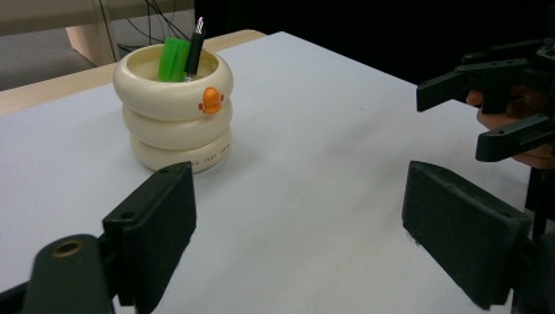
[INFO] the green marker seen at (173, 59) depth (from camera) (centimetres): 26.0
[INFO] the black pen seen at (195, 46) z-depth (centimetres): 26.5
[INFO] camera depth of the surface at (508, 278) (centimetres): 6.5
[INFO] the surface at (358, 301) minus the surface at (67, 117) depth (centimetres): -11.9
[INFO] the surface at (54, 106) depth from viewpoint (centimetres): 34.2
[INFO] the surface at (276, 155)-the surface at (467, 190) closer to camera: surface at (467, 190)
